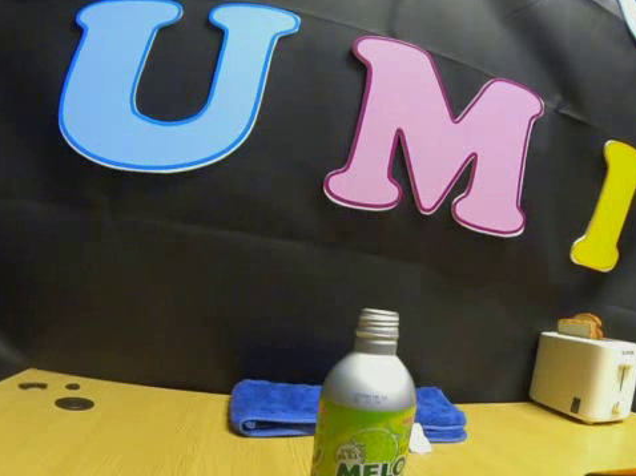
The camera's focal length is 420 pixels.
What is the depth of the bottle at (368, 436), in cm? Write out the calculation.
Actual size ≈ 5.8 cm
Edge pixels: (315, 426), (408, 444)
Apparent size = √((408 - 315)² + (444 - 426)²) = 95 px
Distance from the camera = focal length × actual size / apparent size = 420 × 5.8 / 95 = 25.6 cm
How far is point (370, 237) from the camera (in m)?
0.615
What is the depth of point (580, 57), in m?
0.621
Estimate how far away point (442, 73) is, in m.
0.576
